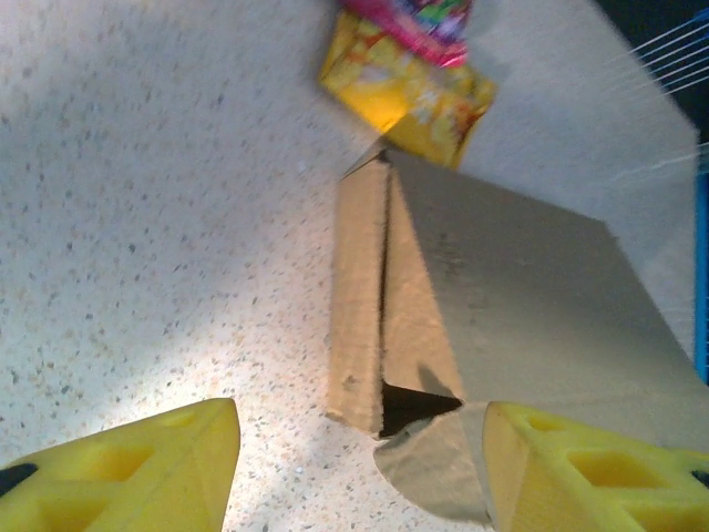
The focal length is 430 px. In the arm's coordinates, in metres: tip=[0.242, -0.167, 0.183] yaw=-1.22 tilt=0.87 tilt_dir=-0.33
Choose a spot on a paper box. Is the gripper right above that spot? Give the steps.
Paper box: at (479, 294)
Going straight down, the gripper lands at: (172, 370)
Offset right in the picture ≈ 0.142 m
Offset up in the picture ≈ 0.042 m
Picture right, in the arm's axes = (cos(yaw), sin(yaw)) = (cos(-1.22), sin(-1.22)) = (0.344, -0.939)
Picture up, in the arm's axes = (-sin(yaw), cos(yaw)) = (0.939, 0.344)
Move = offset right × picture right + offset up × picture up = 0.142 × (0.344, -0.939) + 0.042 × (0.939, 0.344) = (0.088, -0.119) m
New position = tip + move = (0.242, -0.167) + (0.088, -0.119) = (0.330, -0.286) m
Distance to move = √(0.088² + (-0.119)²) = 0.148 m
Lined up (within 0.02 m)? 0.148 ≥ 0.02, so no
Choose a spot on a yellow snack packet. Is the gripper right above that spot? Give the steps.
Yellow snack packet: at (427, 108)
Going straight down, the gripper lands at: (172, 370)
Offset right in the picture ≈ 0.159 m
Offset up in the picture ≈ 0.187 m
Picture right, in the arm's axes = (cos(yaw), sin(yaw)) = (cos(-1.22), sin(-1.22)) = (0.344, -0.939)
Picture up, in the arm's axes = (-sin(yaw), cos(yaw)) = (0.939, 0.344)
Move = offset right × picture right + offset up × picture up = 0.159 × (0.344, -0.939) + 0.187 × (0.939, 0.344) = (0.230, -0.085) m
New position = tip + move = (0.242, -0.167) + (0.230, -0.085) = (0.472, -0.252) m
Distance to move = √(0.230² + (-0.085)²) = 0.245 m
Lined up (within 0.02 m)? 0.245 ≥ 0.02, so no
